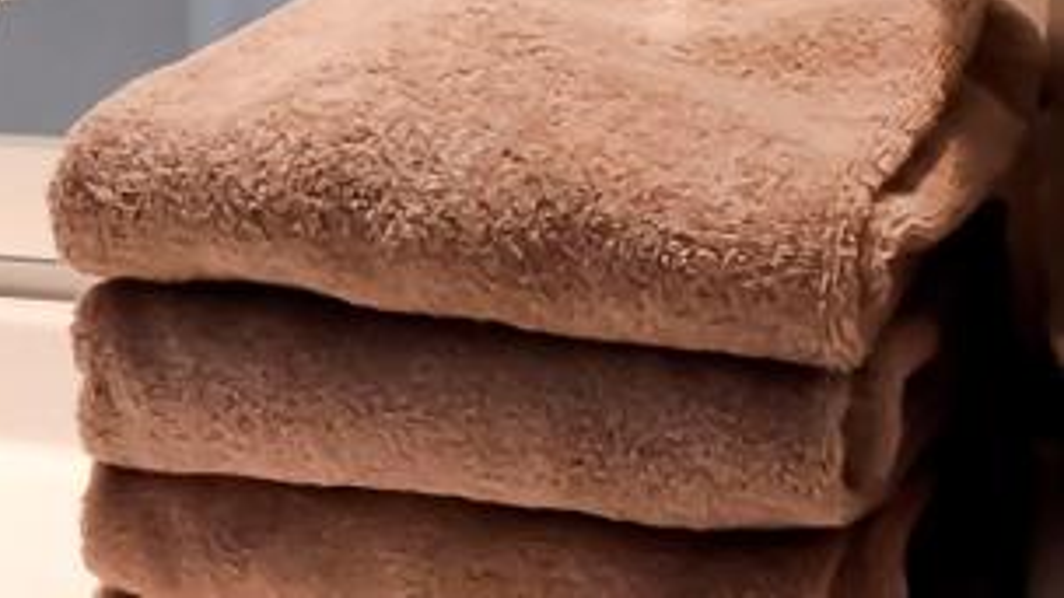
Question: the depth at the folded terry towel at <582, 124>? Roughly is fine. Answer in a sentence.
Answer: From the look of it, the folded terry towel at <582, 124> is 115 centimetres from the camera.

